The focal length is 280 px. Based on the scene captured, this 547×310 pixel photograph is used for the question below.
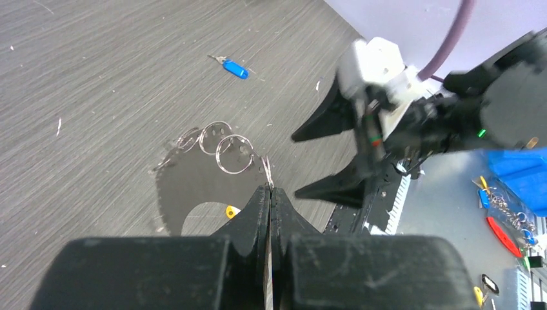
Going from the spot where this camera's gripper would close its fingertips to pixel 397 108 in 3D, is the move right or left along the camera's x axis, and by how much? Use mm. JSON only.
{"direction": "right", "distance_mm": 101}

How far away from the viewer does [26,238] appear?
0.939 feet

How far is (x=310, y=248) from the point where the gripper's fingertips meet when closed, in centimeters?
11.6

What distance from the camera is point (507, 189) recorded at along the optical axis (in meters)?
0.751

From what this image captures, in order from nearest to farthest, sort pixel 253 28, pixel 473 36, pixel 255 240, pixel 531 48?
pixel 255 240, pixel 531 48, pixel 253 28, pixel 473 36

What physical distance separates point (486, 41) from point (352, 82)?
2.200 feet

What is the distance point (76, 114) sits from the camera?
35.6cm

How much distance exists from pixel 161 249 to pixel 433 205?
2.198ft

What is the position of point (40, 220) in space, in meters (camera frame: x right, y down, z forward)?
(-0.250, 0.069, 0.297)

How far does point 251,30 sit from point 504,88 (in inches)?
18.68

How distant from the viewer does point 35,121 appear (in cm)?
33.2

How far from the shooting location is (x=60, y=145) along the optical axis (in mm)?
333

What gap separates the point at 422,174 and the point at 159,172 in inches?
21.58

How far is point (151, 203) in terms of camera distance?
35.3 cm

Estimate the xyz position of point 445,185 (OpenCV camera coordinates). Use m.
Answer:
(0.399, 0.065, 0.641)

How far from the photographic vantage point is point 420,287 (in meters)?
0.031

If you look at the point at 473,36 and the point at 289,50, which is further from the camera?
the point at 473,36

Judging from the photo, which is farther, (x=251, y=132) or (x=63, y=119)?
(x=251, y=132)

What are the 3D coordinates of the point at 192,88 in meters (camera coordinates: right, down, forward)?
(-0.130, -0.111, 0.449)

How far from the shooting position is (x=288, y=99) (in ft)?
1.744

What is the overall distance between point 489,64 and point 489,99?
0.233ft

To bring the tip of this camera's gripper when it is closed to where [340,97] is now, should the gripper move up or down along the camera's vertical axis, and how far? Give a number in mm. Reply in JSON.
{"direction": "up", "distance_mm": 80}

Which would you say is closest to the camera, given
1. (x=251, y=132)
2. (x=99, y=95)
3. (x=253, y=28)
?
(x=99, y=95)

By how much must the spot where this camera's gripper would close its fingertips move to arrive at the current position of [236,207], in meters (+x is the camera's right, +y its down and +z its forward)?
(-0.051, 0.056, 0.257)

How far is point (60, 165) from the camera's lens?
0.325 m

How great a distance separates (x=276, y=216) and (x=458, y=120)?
21.7 cm
